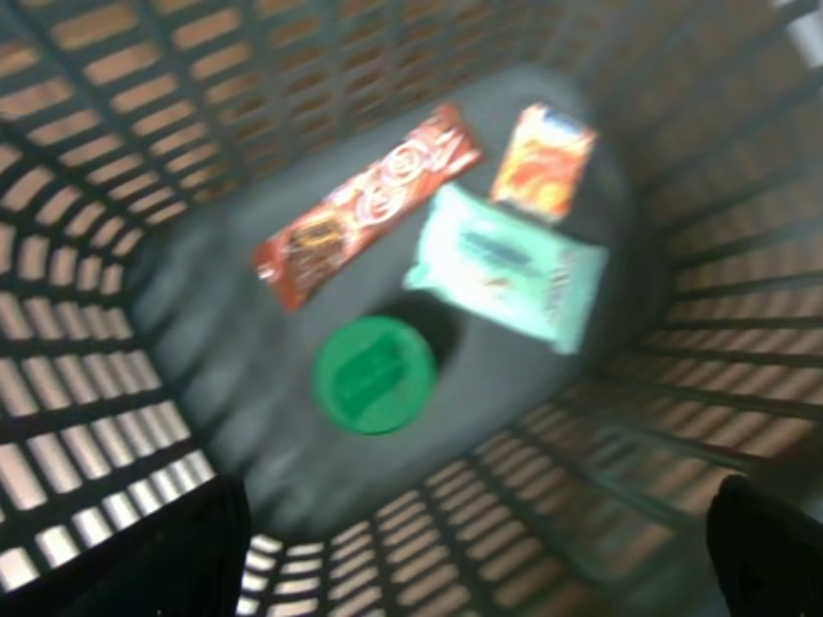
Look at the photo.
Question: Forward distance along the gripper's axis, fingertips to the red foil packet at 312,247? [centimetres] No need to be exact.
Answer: 28 cm

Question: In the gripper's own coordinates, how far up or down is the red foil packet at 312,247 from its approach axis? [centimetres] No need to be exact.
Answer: down: 5 cm

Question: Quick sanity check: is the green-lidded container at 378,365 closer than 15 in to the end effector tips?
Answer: yes

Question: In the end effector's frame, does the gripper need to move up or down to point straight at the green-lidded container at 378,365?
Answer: down

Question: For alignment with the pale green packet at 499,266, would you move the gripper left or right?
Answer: right

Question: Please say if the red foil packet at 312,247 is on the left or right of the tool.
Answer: left

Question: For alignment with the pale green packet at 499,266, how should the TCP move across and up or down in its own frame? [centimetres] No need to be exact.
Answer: right: 2 cm, down: 7 cm

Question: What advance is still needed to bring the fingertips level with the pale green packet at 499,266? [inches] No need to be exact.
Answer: 12 in

